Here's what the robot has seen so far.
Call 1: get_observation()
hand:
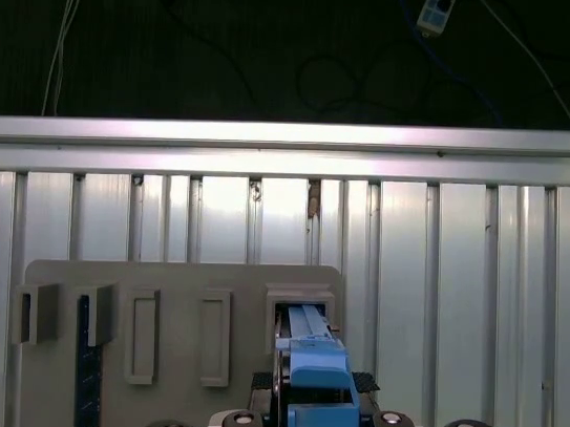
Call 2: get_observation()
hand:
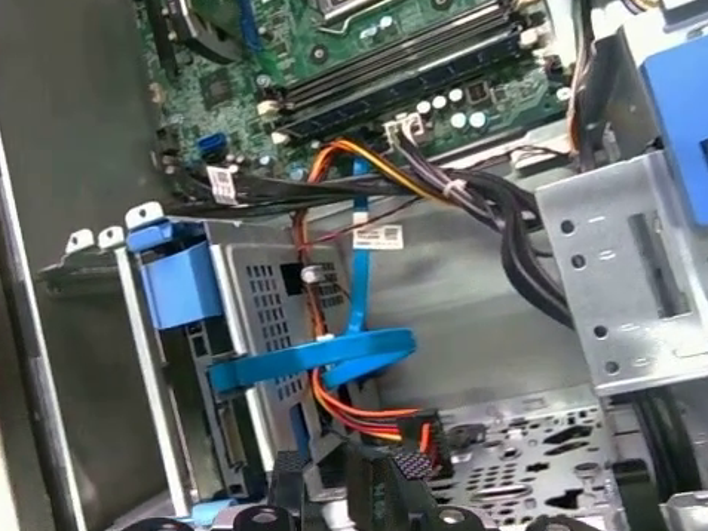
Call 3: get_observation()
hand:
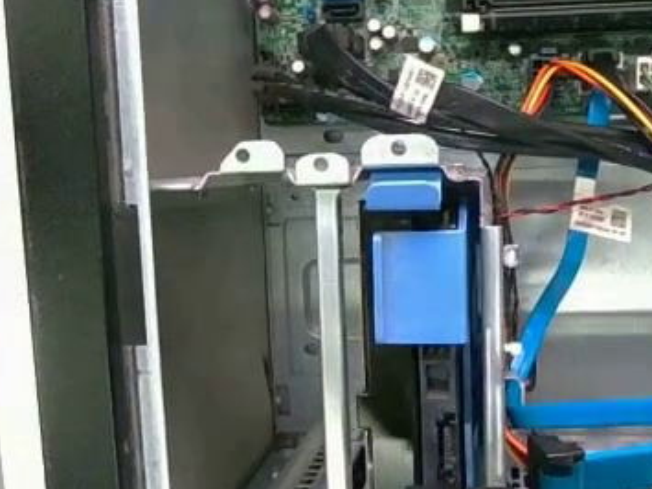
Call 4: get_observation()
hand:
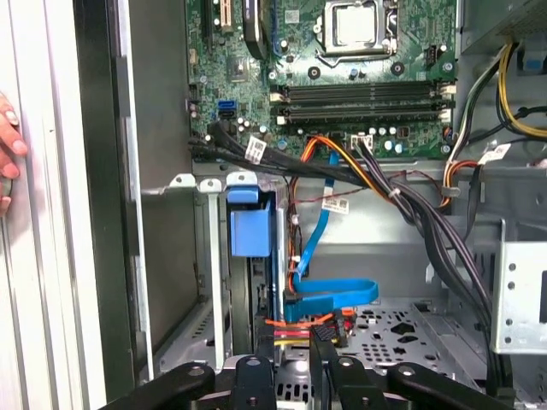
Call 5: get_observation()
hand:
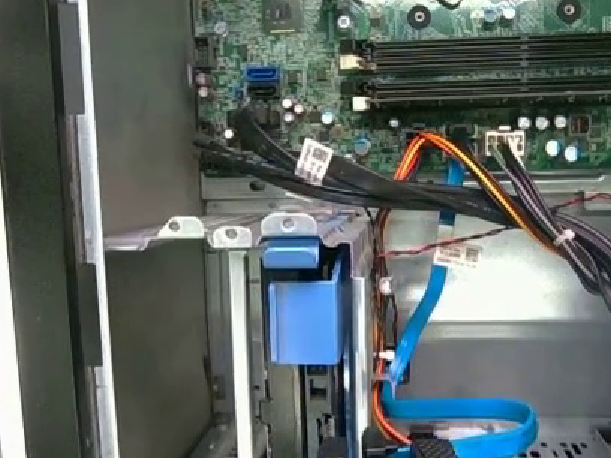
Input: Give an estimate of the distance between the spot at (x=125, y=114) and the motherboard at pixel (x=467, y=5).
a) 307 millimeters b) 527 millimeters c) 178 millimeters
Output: c) 178 millimeters
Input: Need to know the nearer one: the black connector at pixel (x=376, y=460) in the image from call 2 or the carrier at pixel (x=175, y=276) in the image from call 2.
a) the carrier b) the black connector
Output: b) the black connector
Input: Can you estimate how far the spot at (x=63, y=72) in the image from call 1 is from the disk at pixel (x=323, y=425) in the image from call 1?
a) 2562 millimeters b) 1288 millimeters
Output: b) 1288 millimeters
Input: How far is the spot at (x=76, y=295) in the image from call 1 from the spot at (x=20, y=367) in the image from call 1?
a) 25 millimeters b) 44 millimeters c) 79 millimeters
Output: c) 79 millimeters
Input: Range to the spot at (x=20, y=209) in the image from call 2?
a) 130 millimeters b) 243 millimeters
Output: b) 243 millimeters
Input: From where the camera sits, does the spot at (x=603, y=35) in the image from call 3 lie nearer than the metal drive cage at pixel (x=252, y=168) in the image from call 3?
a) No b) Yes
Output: a) No
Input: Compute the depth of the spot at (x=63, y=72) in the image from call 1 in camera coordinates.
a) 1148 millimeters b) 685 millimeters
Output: a) 1148 millimeters
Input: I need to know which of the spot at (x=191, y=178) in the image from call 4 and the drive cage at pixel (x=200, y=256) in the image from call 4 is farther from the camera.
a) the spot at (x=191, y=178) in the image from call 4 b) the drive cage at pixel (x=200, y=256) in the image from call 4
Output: b) the drive cage at pixel (x=200, y=256) in the image from call 4
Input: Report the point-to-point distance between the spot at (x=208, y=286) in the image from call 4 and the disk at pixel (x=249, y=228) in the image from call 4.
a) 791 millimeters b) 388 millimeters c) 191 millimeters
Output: c) 191 millimeters
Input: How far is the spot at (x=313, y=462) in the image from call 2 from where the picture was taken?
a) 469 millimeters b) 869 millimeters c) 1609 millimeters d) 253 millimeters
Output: d) 253 millimeters
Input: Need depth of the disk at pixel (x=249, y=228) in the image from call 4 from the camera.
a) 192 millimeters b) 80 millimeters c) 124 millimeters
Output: a) 192 millimeters
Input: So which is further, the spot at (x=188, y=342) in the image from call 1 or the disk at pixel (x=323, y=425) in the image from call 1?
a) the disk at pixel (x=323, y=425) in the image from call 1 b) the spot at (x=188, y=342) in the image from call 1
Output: b) the spot at (x=188, y=342) in the image from call 1
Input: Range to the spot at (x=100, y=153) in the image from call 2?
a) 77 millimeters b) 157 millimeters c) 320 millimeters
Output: c) 320 millimeters
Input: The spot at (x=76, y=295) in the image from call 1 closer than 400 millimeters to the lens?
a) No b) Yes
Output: b) Yes
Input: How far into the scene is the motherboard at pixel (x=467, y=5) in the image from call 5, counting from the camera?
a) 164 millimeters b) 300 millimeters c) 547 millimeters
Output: b) 300 millimeters
